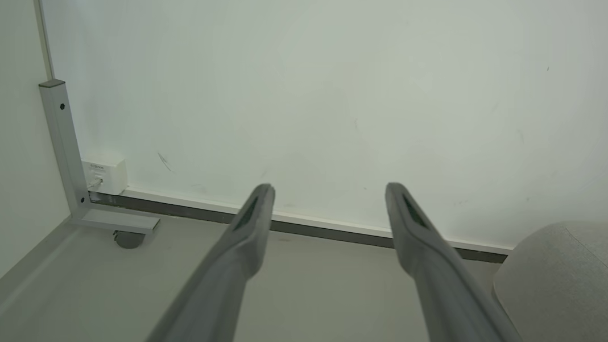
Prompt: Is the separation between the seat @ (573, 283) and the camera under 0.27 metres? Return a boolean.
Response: False

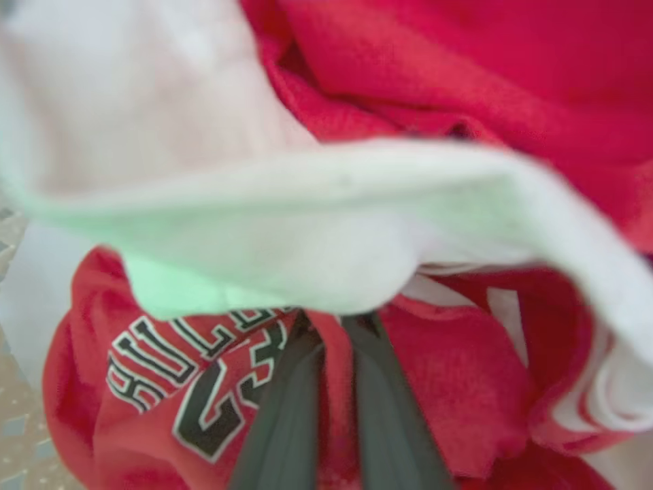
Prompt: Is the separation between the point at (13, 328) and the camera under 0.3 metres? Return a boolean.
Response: True

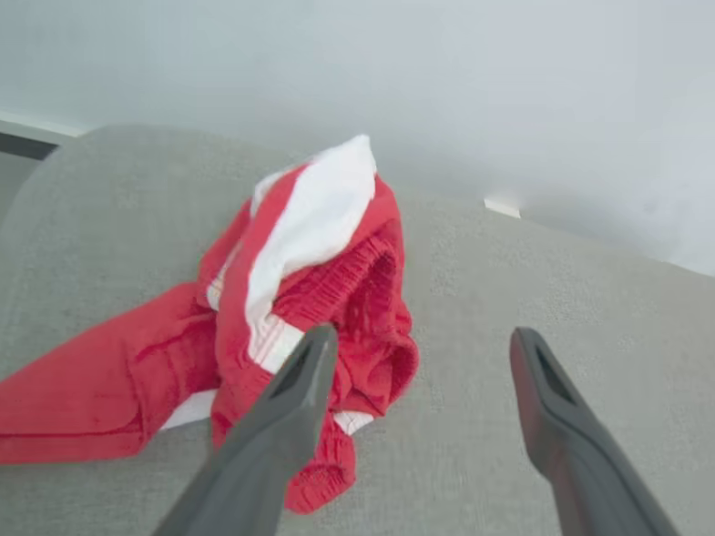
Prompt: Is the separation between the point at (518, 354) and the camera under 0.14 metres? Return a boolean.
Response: True

